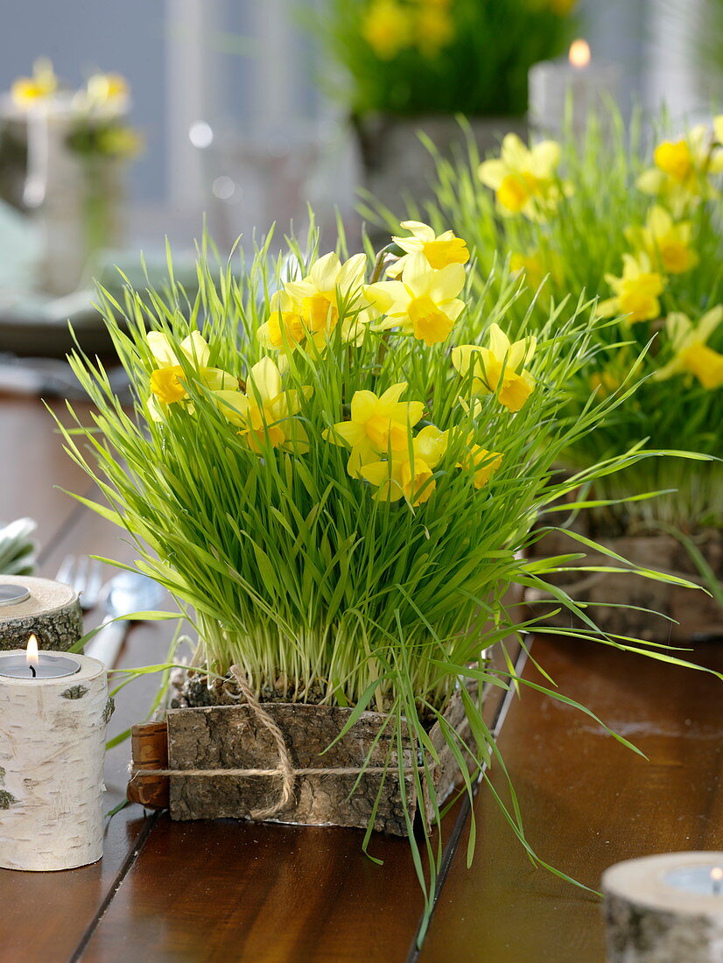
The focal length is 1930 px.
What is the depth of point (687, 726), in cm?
96.9
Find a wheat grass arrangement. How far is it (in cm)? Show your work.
Position in the image: (350, 475)
Edges: (172, 273), (625, 741)
Apparent size = √((625 - 172)² + (741 - 273)²) = 651 px
Actual size ≈ 28.4 cm
Distance from the camera = focal length × actual size / apparent size = 1930 × 28.4 / 651 = 84.2 cm
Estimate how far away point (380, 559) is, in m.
0.83
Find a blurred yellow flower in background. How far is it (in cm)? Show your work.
Position in the image: (526, 179)
Edges: (501, 155), (557, 207)
Apparent size = √((557 - 501)² + (207 - 155)²) = 76 px
Actual size ≈ 4.3 cm
Distance from the camera = focal length × actual size / apparent size = 1930 × 4.3 / 76 = 109.2 cm
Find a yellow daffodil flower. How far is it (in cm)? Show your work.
Position in the image: (319, 305)
Edges: (261, 340), (364, 277)
Apparent size = √((364 - 261)² + (340 - 277)²) = 121 px
Actual size ≈ 5.2 cm
Distance from the camera = focal length × actual size / apparent size = 1930 × 5.2 / 121 = 82.9 cm
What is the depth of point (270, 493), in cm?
81.9
